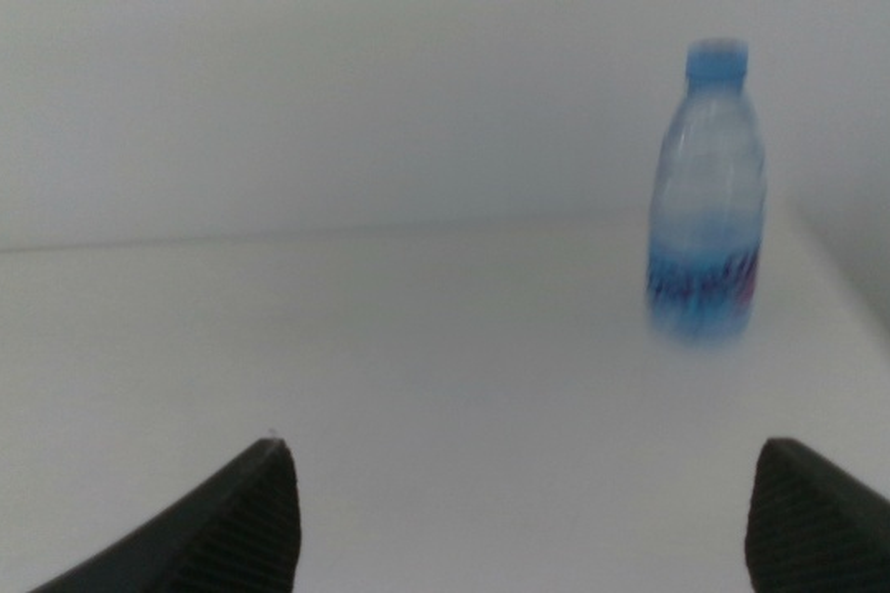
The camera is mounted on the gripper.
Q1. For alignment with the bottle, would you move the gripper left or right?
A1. Right.

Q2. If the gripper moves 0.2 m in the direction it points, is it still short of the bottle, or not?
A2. Yep.

